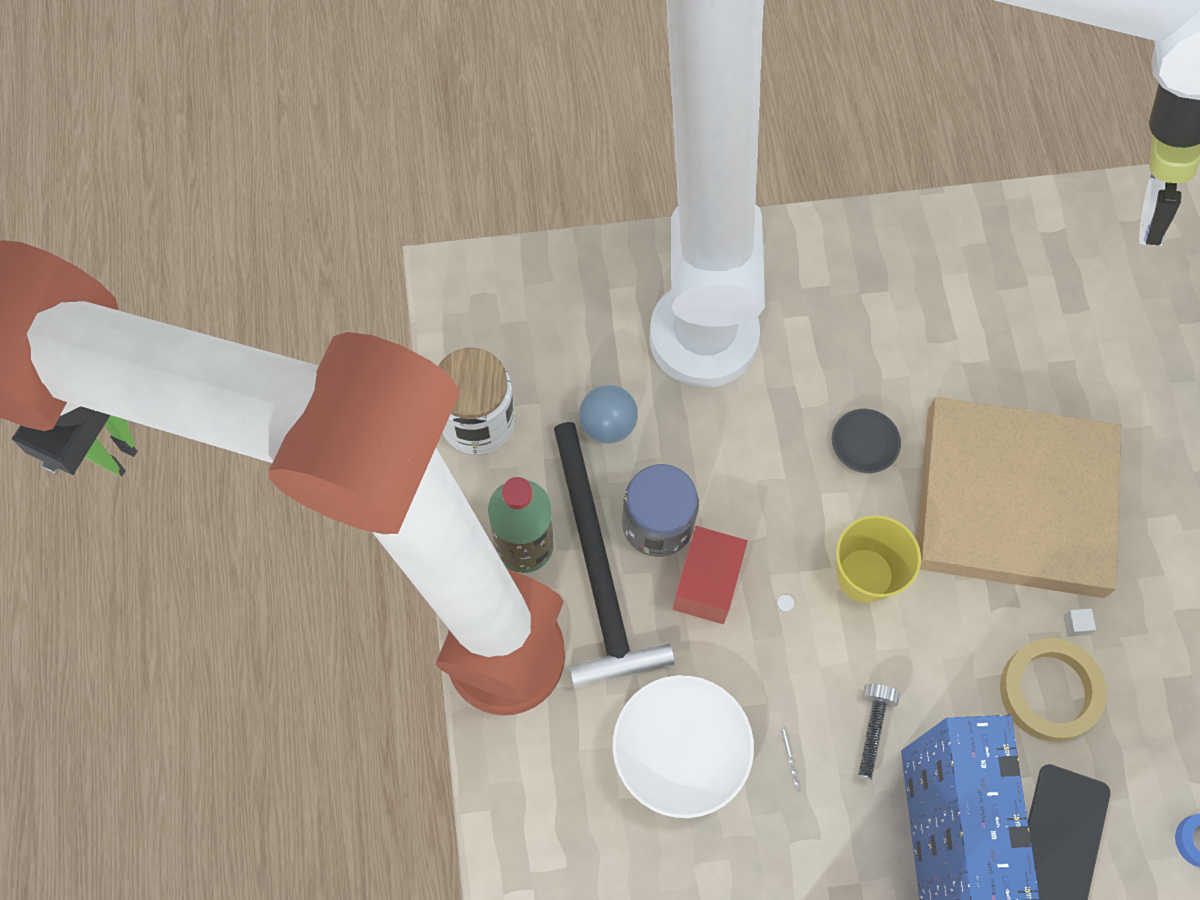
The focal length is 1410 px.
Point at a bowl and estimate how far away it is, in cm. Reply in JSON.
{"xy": [683, 746], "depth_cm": 148.3}
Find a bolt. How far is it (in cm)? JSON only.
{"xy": [875, 724], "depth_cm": 147.1}
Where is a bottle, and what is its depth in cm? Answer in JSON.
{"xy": [521, 524], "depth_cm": 142.0}
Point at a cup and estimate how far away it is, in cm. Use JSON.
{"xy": [876, 559], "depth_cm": 155.8}
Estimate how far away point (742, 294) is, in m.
1.431
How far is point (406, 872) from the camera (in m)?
2.245
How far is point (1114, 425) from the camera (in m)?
1.580
